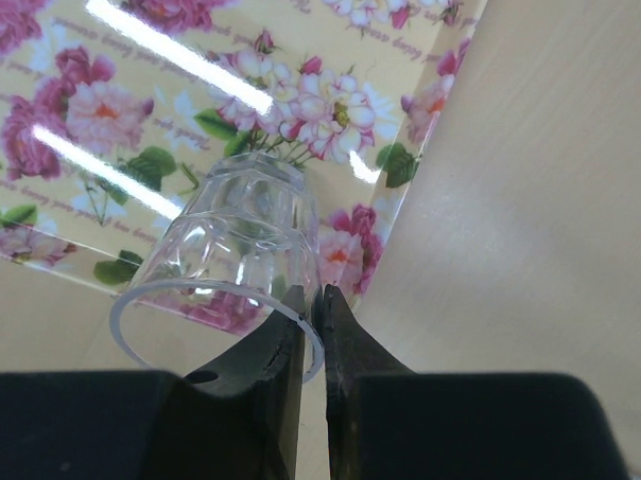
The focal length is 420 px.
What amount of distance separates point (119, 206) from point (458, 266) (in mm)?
160

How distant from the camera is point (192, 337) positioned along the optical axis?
0.208 m

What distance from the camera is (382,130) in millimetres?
180

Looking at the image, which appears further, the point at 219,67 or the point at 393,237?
the point at 393,237

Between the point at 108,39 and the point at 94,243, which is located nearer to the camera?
the point at 108,39

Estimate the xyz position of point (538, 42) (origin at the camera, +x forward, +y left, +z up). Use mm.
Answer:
(172, -91, 83)

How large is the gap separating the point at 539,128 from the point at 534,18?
4.5 centimetres

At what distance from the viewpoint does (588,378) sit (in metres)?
0.212

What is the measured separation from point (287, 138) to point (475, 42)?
0.291ft

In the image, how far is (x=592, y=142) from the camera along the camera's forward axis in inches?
7.16

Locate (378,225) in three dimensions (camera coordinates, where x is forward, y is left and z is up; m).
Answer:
(0.185, -0.026, 0.007)

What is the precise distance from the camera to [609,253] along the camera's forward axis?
0.195 metres

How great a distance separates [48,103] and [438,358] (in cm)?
21.4

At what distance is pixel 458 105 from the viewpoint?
0.589 ft

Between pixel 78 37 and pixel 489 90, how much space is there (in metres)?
0.173

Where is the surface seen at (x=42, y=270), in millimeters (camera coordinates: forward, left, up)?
(203, 134, -15)

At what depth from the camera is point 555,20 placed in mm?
170

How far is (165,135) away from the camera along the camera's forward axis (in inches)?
7.16

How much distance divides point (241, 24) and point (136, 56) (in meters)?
0.046

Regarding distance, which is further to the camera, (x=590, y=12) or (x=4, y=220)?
(x=4, y=220)

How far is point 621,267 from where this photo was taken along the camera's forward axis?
196mm
